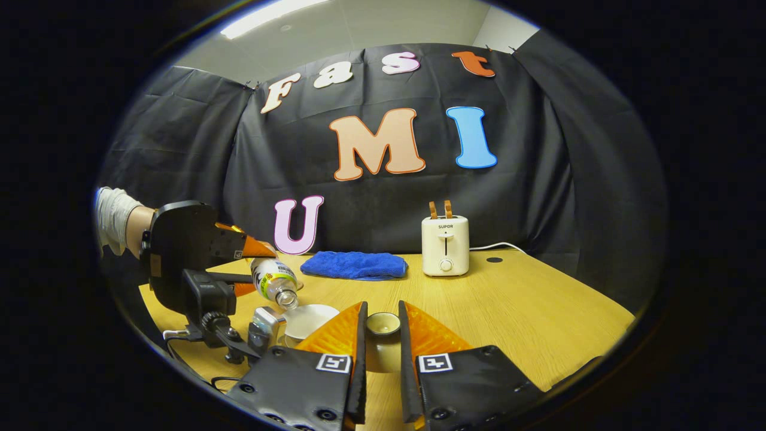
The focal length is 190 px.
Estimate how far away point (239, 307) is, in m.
0.291
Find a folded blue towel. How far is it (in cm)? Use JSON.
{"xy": [354, 264], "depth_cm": 58.2}
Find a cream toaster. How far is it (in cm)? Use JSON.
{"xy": [444, 245], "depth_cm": 46.8}
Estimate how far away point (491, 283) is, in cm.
38.7
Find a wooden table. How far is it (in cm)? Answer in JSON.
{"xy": [526, 311], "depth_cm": 22.5}
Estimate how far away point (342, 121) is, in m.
0.808
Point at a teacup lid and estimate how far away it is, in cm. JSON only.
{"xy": [383, 326], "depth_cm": 11.7}
